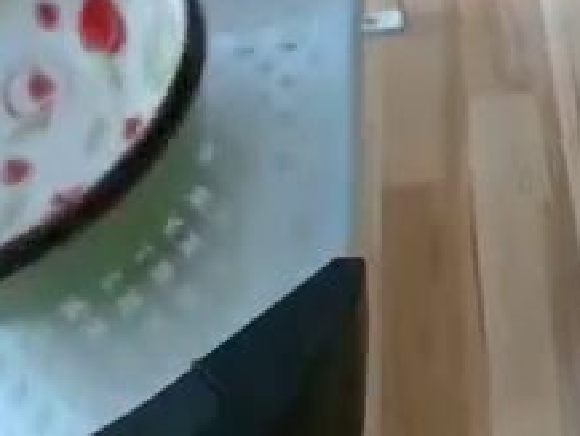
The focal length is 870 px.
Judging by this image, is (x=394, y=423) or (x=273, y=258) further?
(x=394, y=423)

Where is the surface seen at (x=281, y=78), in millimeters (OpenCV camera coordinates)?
(-2, -44, 277)

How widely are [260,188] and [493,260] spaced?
15.8cm

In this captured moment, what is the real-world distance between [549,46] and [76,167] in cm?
27.6

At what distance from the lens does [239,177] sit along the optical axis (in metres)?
0.259

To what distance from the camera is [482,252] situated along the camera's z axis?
0.379 m

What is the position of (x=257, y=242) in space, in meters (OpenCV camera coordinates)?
(-0.008, 0.006, 0.244)

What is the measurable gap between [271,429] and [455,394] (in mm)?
295

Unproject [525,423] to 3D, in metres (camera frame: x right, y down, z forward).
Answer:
(0.092, 0.080, 0.332)

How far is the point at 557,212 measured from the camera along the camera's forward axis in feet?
1.242

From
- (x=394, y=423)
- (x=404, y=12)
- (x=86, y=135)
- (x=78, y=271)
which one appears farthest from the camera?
(x=404, y=12)

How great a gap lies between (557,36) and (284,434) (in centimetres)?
41.1

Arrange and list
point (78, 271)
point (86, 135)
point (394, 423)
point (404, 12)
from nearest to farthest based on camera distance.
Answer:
1. point (78, 271)
2. point (86, 135)
3. point (394, 423)
4. point (404, 12)

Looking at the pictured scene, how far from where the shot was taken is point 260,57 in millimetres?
286

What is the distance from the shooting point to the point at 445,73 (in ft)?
1.456

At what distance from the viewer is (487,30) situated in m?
0.451

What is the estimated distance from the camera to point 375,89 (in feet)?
1.477

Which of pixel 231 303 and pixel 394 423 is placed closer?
pixel 231 303

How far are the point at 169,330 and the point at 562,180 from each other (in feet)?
0.726

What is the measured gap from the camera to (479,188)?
398 mm

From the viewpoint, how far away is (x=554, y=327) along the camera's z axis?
350 mm
